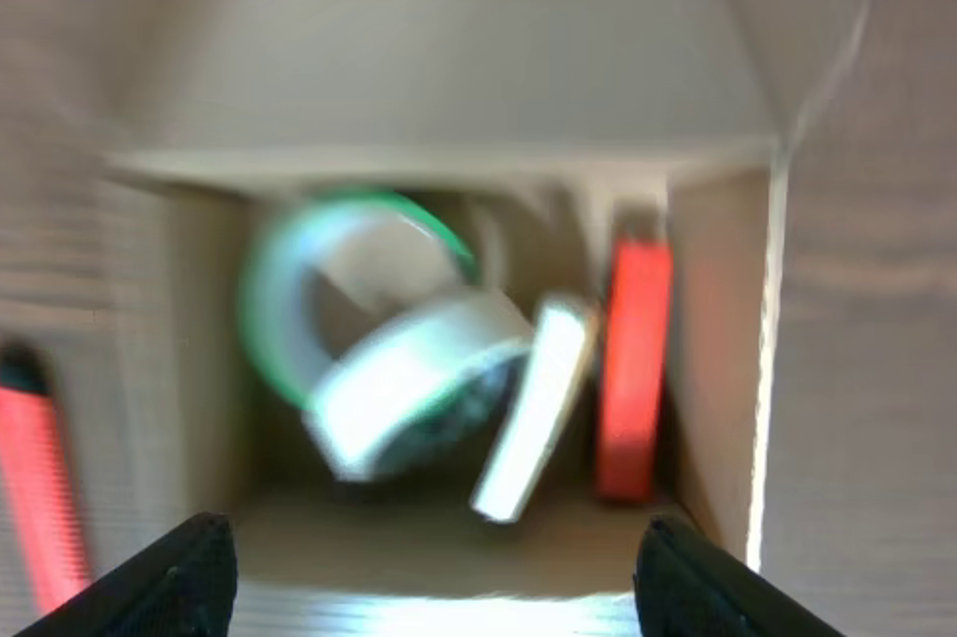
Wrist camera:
1. how far away is the box at (573, 103) from the camera in this shot
Roughly is fine.
About 19 centimeters
2. Which direction, left or right, aligns the end effector with the box at (573, 103)?
Right
3. Find the gripper-frame vertical offset from the pointing axis to the box at (573, 103). Roughly is fine.
5 centimeters up
